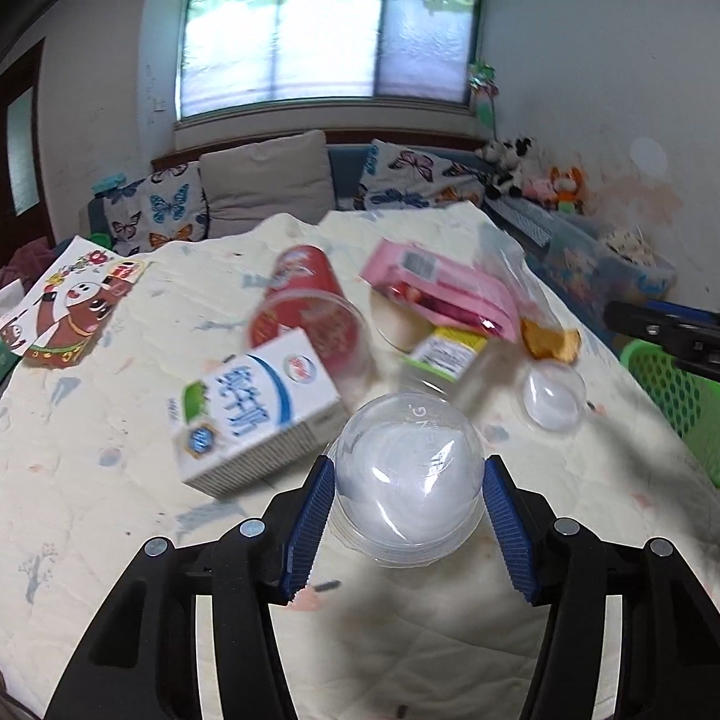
Give me the range from the camera to the pink packet at pixel 451,293.
Answer: ~0.238 m
Which object lies further away from the lens, the green basket at pixel 698,414 or the milk carton at pixel 270,406?
Answer: the green basket
In the real world, how long is the pink packet at pixel 451,293?
Answer: ~0.117 m
